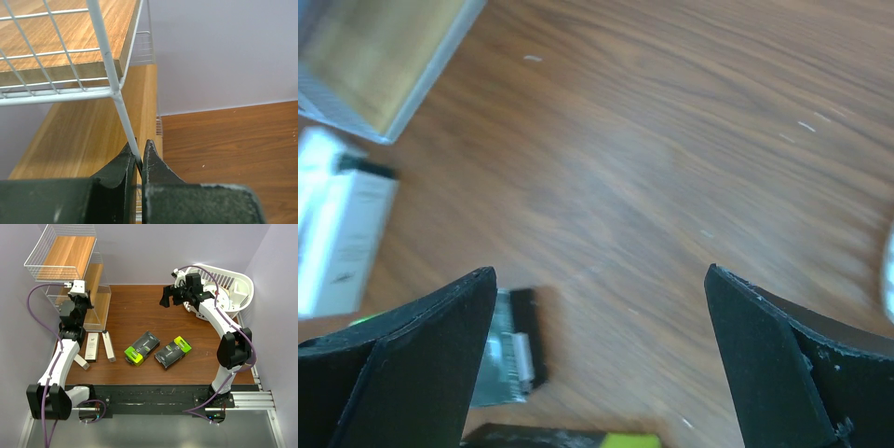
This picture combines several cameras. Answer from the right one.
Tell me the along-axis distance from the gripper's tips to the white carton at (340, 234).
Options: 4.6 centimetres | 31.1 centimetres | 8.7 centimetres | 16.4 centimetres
16.4 centimetres
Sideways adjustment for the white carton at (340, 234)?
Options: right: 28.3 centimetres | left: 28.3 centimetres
left: 28.3 centimetres
